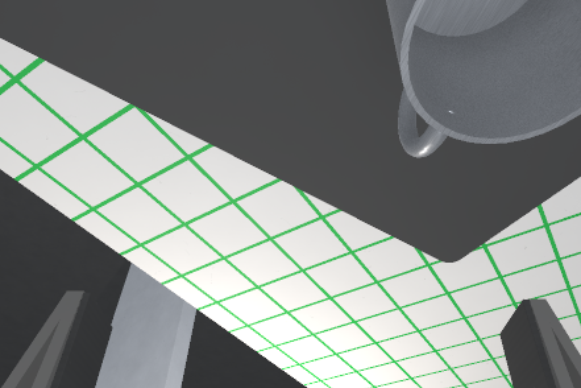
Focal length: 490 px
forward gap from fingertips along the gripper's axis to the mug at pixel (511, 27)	191 millimetres
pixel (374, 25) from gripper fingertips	210 millimetres
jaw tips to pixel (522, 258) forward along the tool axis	197 millimetres
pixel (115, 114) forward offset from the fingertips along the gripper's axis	205 millimetres
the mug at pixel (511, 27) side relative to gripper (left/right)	right
